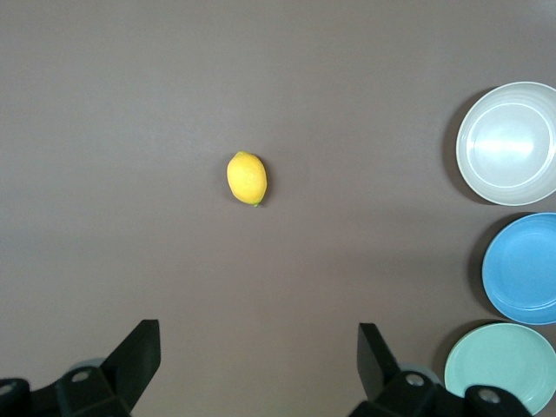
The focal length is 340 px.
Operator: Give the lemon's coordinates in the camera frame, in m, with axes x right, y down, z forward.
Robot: [-0.055, -0.069, 0.538]
